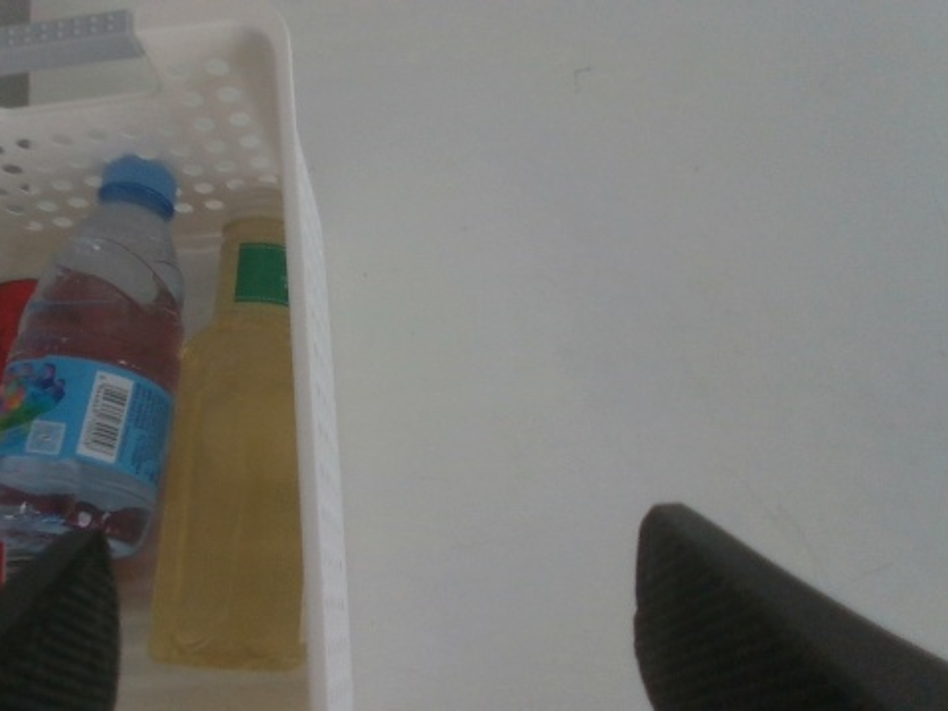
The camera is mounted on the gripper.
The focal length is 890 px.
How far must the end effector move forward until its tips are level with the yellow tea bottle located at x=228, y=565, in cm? 19.3 centimeters in the pointing direction.
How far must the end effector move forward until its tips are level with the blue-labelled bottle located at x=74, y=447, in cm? 17.7 centimeters in the pointing direction.
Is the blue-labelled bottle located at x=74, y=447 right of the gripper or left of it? From what I can see, left.
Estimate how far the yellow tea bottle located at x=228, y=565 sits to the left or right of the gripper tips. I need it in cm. 5.2 centimeters to the left, roughly.
